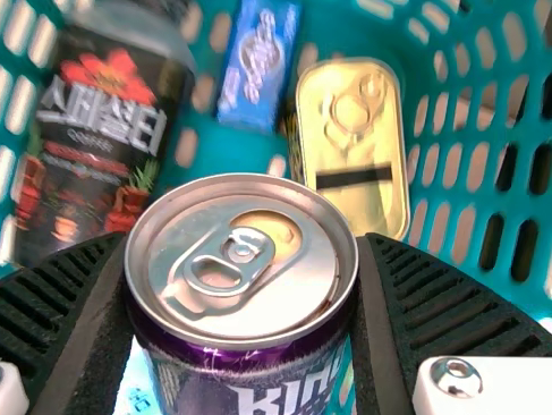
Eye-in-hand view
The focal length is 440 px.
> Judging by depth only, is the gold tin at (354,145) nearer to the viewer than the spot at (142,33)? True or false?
false
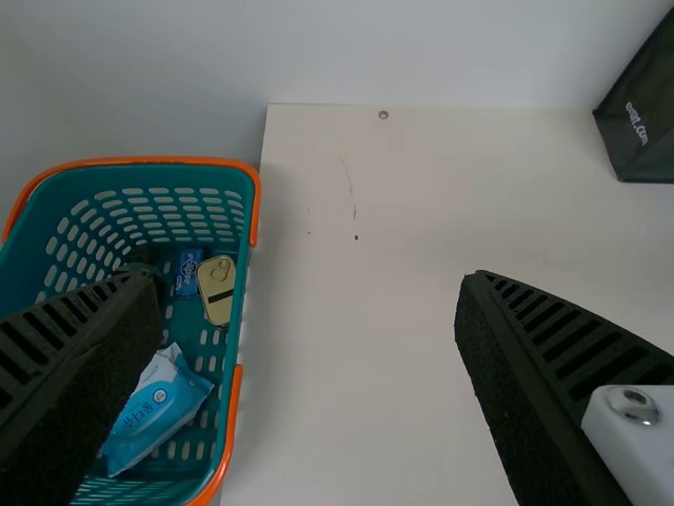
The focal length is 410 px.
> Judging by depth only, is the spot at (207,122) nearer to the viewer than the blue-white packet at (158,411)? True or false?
false
